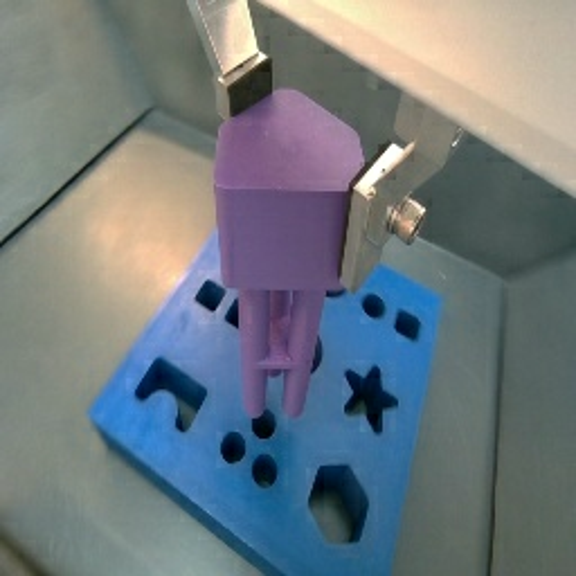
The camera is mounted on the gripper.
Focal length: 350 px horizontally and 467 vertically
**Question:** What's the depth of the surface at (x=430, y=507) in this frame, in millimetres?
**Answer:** 294 millimetres.

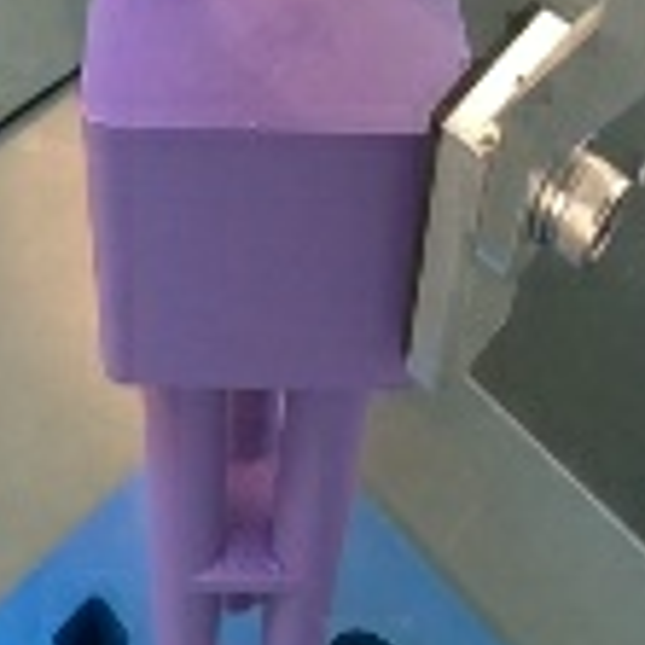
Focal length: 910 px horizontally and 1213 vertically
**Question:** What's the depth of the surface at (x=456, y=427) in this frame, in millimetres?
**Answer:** 458 millimetres.

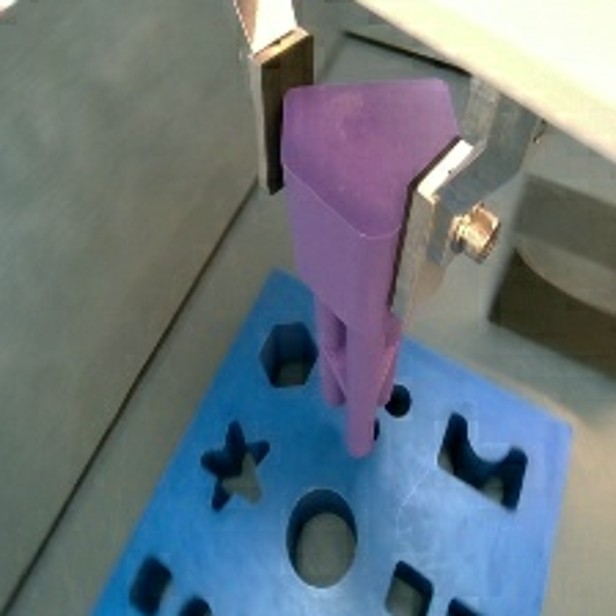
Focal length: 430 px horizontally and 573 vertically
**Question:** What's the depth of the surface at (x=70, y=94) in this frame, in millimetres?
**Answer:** 340 millimetres.

